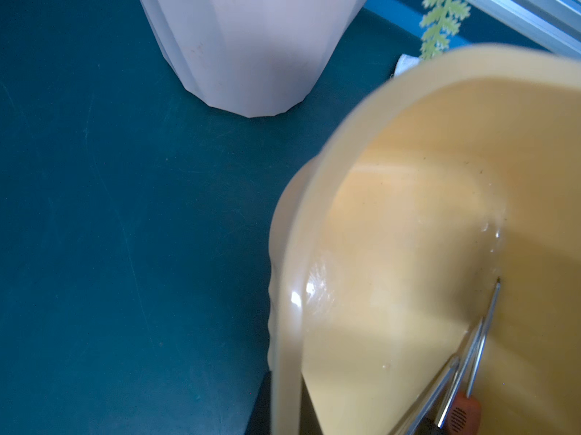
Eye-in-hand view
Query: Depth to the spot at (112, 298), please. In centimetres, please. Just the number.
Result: 16.2
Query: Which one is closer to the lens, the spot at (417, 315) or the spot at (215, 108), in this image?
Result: spot at (417, 315)
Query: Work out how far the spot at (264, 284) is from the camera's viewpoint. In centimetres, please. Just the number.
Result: 18.9
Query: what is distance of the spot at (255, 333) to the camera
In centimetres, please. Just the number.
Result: 17.9
